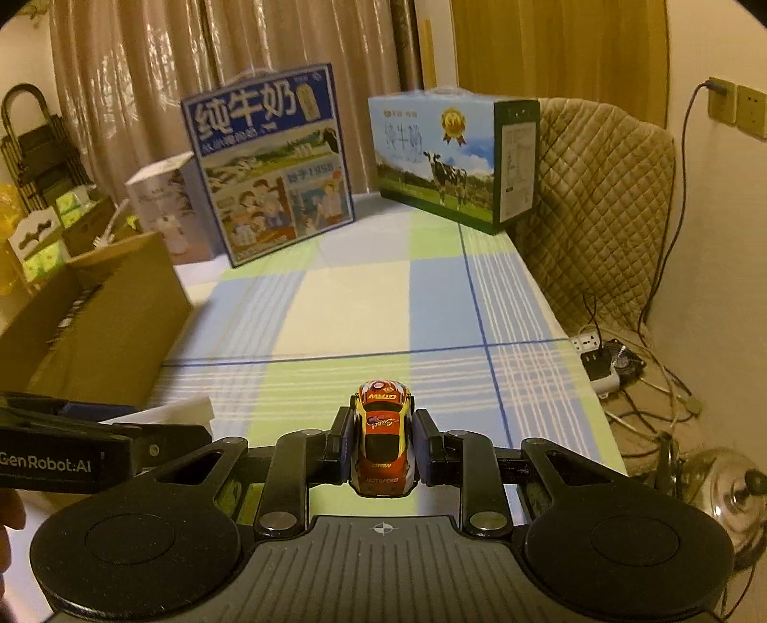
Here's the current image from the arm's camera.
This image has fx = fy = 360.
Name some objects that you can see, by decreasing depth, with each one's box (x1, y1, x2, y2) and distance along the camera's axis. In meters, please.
white power strip: [570, 330, 620, 398]; 0.664 m
beige quilted chair: [510, 98, 675, 335]; 0.645 m
white box: [126, 151, 224, 264]; 0.484 m
green milk carton box: [369, 92, 540, 234]; 0.464 m
blue milk carton box: [182, 64, 354, 266]; 0.455 m
brown cardboard box: [0, 232, 192, 407]; 0.290 m

